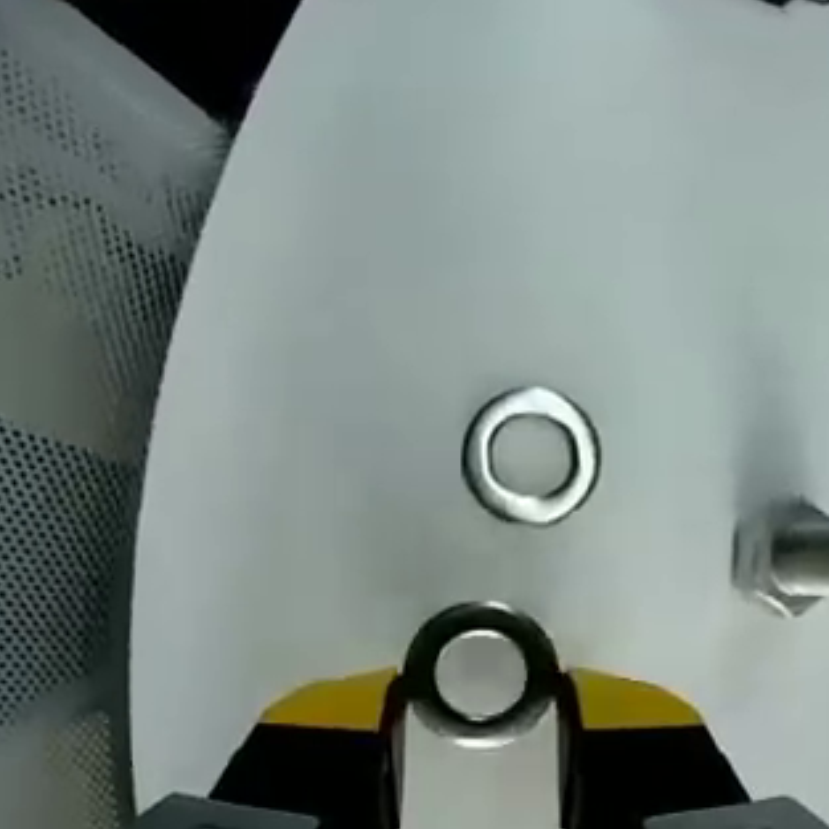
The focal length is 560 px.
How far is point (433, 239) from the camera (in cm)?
16.4
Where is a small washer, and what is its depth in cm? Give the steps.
Location: (533, 401)
Endpoints: (484, 505), (579, 409)
Span in pixels = √((579 - 484)² + (505 - 409)²) = 135 px
Physical span ≈ 3.6 cm
Distance from the camera = focal length · physical span / span in pixels = 560 · 3.6 / 135 = 14.9 cm
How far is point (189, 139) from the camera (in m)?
0.166
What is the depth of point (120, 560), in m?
0.175
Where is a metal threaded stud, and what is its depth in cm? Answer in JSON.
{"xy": [803, 557], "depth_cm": 11.2}
